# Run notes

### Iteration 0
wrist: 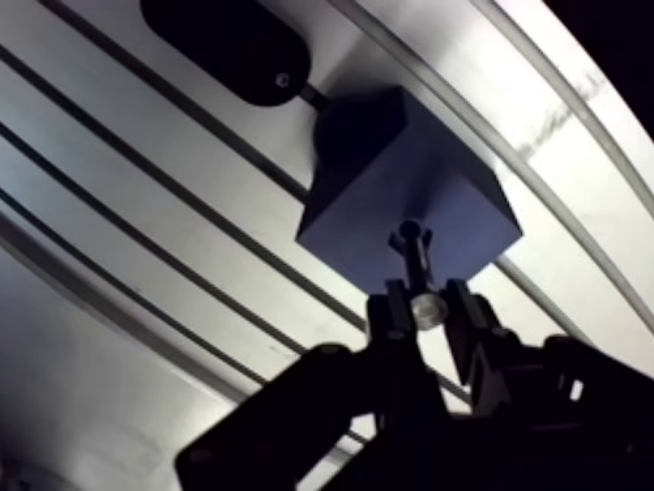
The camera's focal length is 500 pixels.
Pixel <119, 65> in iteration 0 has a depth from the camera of 0.260m.
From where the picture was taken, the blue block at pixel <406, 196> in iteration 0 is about 0.211m away.

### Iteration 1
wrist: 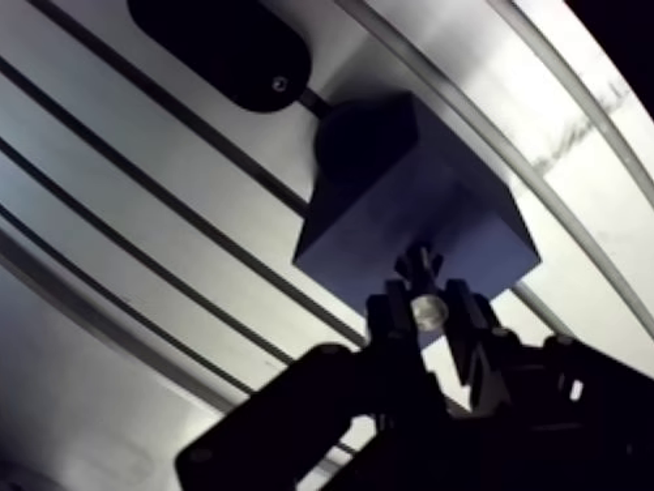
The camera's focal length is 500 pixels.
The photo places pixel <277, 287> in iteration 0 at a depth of 0.333m.
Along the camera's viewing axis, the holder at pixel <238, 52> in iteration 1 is 0.219m out.
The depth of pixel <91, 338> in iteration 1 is 0.342m.
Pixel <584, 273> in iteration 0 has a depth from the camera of 0.301m.
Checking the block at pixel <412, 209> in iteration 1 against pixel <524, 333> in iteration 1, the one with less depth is the block at pixel <412, 209> in iteration 1.
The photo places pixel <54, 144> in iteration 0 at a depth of 0.290m.
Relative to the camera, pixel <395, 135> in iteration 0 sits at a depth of 0.200m.
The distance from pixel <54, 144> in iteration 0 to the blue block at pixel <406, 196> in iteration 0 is 0.233m.
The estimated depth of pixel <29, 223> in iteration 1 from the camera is 0.303m.
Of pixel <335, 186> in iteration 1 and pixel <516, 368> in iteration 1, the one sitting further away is pixel <335, 186> in iteration 1.
